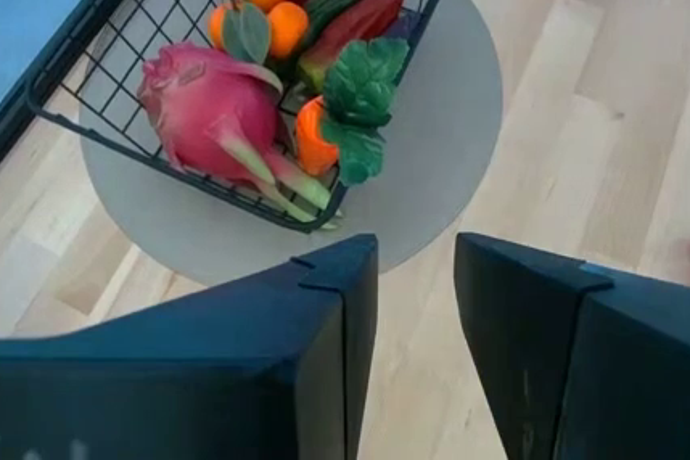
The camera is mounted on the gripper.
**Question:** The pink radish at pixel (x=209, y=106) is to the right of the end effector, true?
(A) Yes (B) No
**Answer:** B

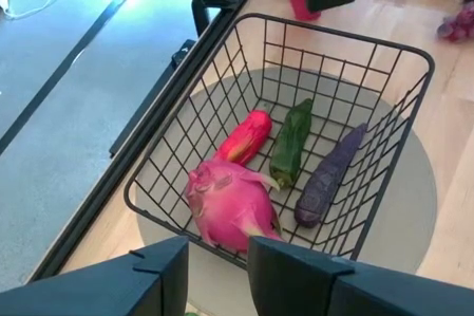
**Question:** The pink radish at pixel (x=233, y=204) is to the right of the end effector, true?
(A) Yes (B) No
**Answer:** A

